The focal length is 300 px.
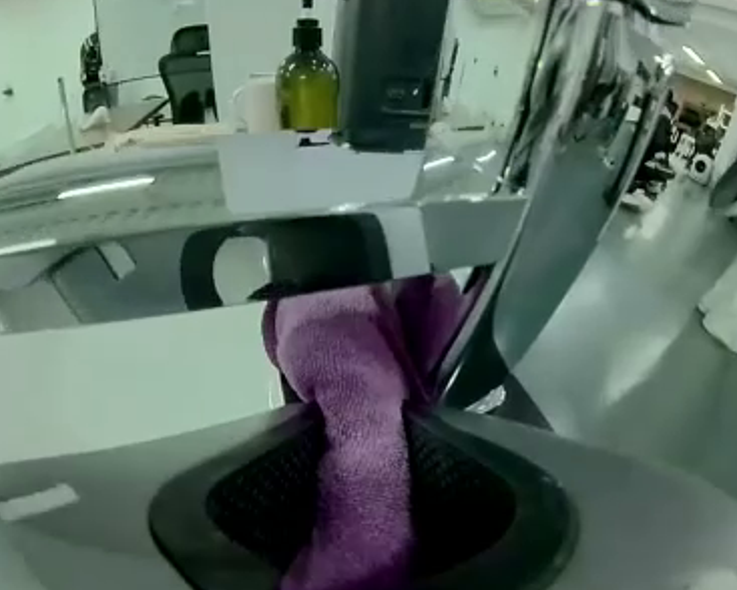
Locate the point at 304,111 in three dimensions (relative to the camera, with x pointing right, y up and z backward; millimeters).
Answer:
(-57, 162, -238)

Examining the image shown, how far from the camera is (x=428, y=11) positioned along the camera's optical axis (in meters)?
0.75

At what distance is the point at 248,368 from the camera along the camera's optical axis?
6.54 inches

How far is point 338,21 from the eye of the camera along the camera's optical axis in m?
0.84

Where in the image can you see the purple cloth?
[340, 352]

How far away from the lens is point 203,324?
0.18m

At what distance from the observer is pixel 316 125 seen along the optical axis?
0.25 m

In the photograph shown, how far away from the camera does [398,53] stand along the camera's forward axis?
0.84m

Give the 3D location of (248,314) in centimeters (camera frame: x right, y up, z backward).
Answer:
(-7.9, -1.3, -19.3)

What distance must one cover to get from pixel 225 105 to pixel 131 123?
0.87 meters

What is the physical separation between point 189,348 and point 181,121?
217.8 cm

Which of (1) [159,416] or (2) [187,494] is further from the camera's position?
(1) [159,416]

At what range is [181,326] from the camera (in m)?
0.18

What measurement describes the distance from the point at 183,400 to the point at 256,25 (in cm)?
85.8

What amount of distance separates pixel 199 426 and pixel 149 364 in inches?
2.08

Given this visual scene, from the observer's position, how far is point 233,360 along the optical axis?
16.9 centimetres
